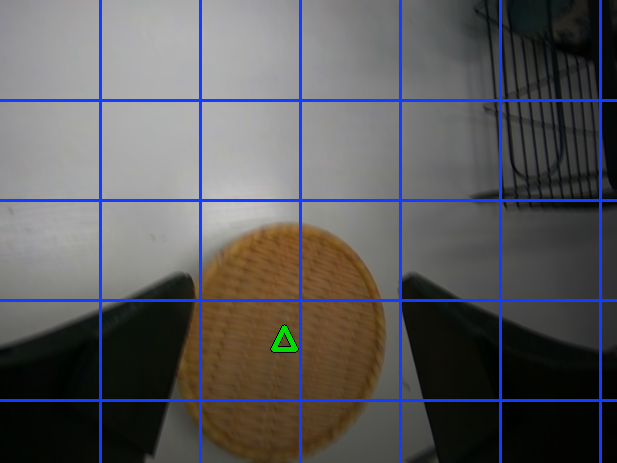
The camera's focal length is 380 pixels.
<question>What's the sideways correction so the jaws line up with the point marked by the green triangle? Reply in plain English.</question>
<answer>Something like 1.4 cm to the left.</answer>
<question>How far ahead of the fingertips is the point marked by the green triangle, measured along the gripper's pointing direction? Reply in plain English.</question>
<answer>Estimated 4.1 cm.</answer>
